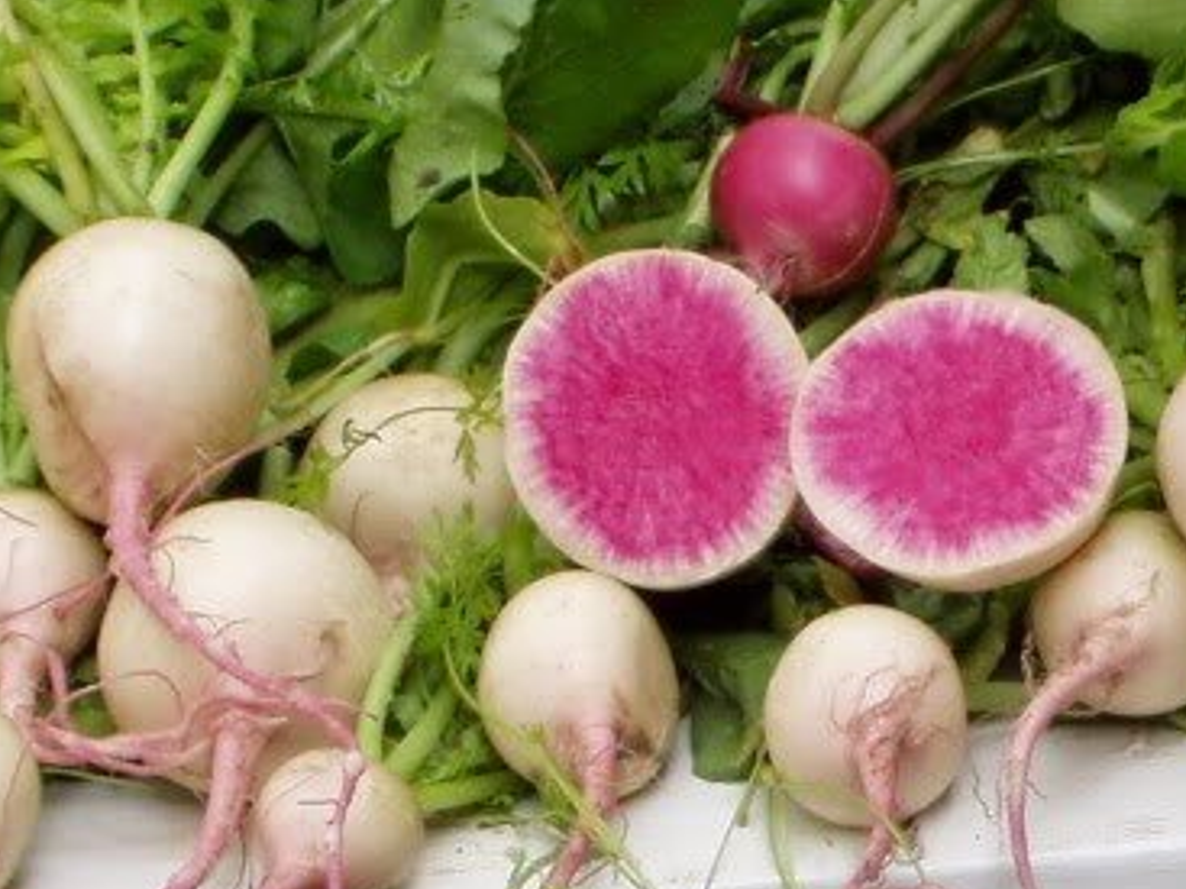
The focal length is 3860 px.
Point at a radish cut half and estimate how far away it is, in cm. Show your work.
Location: (654, 418)
Edge pixels: (647, 247), (660, 589)
Size in pixels = √((660 − 647)² + (589 − 247)²) = 342 px
Physical size ≈ 7.5 cm
Depth = focal length × physical size ÷ size in pixels = 3860 × 7.5 ÷ 342 = 84.6 cm
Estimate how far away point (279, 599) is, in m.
0.803
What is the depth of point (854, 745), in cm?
78.0
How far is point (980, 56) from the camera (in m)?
0.921
